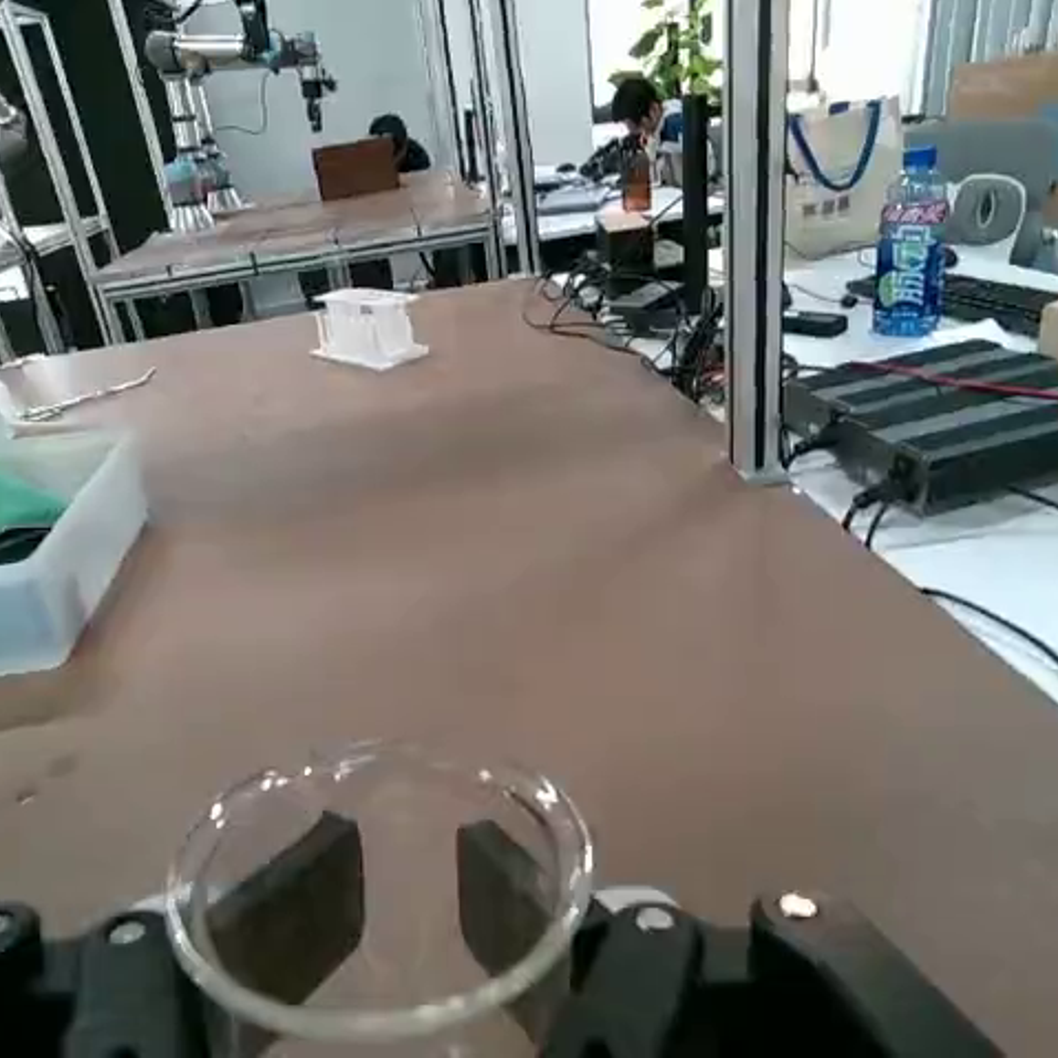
Tip to tip, the blue bottle at pixel (917, 197) measures about 23.3 centimeters.
